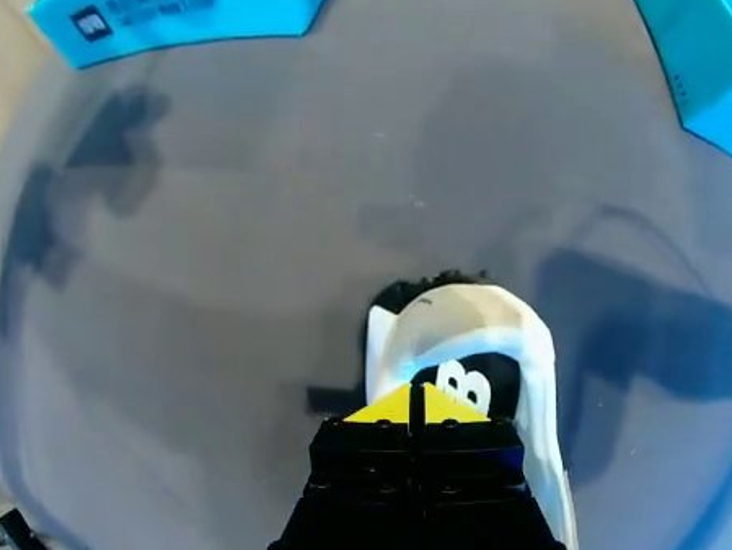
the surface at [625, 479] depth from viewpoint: 19 centimetres
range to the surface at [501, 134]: 23 centimetres
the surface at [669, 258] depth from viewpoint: 21 centimetres
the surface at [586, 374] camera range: 21 centimetres
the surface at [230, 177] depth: 24 centimetres
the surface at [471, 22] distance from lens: 25 centimetres
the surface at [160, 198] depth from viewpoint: 24 centimetres
